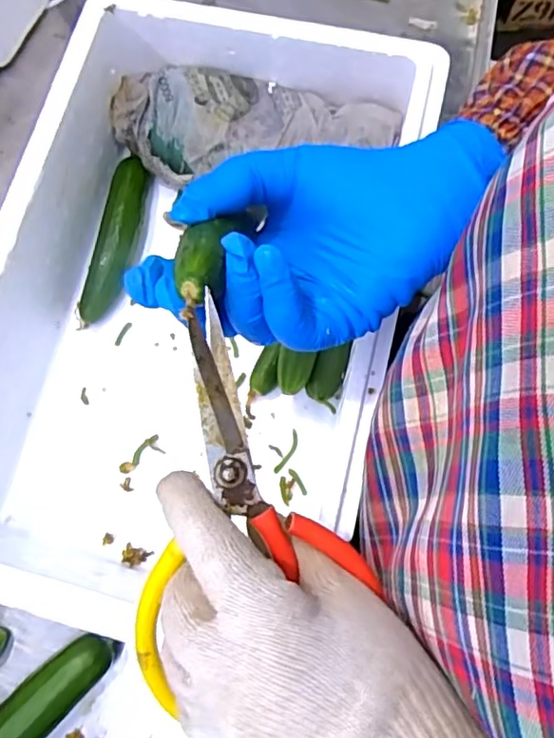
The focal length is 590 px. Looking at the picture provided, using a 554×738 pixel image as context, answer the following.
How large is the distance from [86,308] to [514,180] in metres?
0.344

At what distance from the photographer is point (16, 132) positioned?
0.535 m

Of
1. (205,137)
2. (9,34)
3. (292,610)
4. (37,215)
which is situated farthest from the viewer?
(9,34)

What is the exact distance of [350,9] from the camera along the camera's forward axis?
0.543m

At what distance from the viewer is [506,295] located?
208 mm

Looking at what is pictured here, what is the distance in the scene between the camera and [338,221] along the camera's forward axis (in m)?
0.269

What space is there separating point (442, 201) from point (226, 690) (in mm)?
214

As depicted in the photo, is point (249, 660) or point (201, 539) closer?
point (249, 660)

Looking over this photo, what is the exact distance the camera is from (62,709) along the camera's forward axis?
16.00 inches

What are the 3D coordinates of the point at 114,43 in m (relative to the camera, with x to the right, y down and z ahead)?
(-0.126, -0.253, 0.441)

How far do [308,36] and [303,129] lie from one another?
6.4cm

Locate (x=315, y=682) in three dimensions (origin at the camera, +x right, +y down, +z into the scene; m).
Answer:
(0.013, 0.106, 0.206)

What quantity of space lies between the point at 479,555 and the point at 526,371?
6.3 centimetres

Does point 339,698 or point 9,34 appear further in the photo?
point 9,34

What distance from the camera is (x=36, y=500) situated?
17.76 inches

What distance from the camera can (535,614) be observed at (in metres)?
0.181

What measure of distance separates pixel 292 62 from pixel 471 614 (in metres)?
0.385

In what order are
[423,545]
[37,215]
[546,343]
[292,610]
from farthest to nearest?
[37,215]
[423,545]
[292,610]
[546,343]

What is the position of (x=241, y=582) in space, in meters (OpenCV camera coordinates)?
(-0.013, 0.078, 0.221)

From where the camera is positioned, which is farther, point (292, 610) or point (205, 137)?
point (205, 137)

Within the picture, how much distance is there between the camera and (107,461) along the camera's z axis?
0.456 metres

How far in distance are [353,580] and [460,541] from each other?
0.191 ft

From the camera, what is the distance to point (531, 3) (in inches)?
50.14
